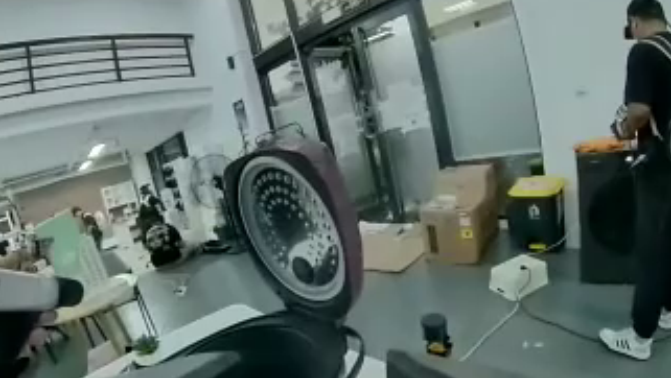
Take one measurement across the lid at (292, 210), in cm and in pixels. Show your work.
Physical size ≈ 25.6 cm
Edge pixels: (265, 149), (340, 319)
Size in pixels = sqrt((340 - 265)^2 + (319 - 149)^2) = 186 px
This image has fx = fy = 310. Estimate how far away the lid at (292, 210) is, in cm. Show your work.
Distance from the camera = focal length * physical size / size in pixels = 310 * 25.6 / 186 = 42.7 cm
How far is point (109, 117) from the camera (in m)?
3.777
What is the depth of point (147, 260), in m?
4.323
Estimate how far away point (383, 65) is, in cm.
328.9
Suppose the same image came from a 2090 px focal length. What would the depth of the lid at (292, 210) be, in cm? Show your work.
Distance from the camera = focal length * physical size / size in pixels = 2090 * 25.6 / 186 = 287.7 cm
